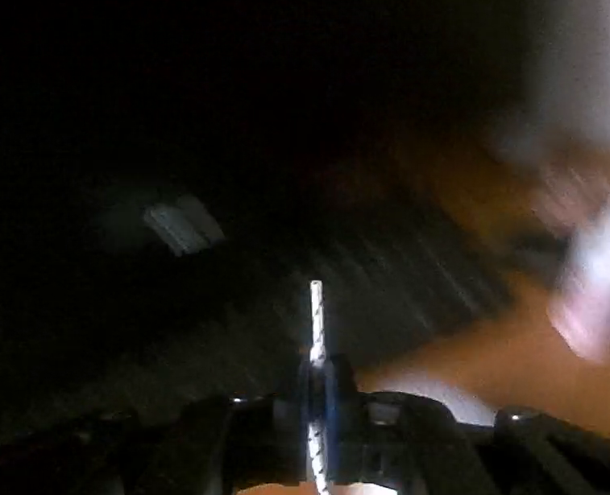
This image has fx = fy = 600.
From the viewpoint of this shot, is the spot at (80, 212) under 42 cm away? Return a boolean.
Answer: True
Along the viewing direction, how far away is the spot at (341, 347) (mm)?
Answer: About 372 mm.
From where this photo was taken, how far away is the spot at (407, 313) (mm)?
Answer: Depth: 393 mm.
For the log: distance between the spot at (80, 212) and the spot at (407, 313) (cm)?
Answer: Around 21.8 cm.
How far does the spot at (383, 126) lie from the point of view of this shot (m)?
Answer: About 0.361 m.
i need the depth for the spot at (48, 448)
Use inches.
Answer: The depth is 3.1 in.
